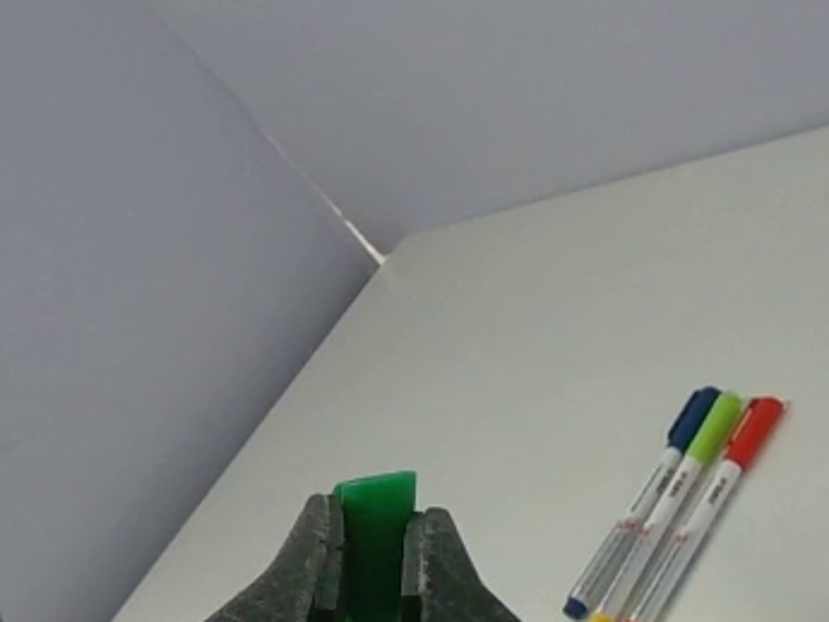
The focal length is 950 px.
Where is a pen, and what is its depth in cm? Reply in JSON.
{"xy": [606, 563], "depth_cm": 45.3}
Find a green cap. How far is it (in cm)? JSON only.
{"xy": [724, 416], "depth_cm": 47.0}
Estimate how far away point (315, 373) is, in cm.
85.4
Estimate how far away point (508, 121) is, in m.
0.743
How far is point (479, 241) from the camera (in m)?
0.824
